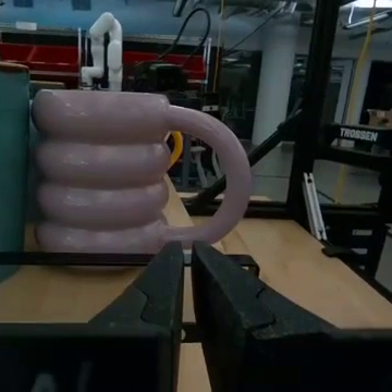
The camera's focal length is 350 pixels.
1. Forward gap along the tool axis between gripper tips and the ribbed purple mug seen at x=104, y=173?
8.7 centimeters ahead.
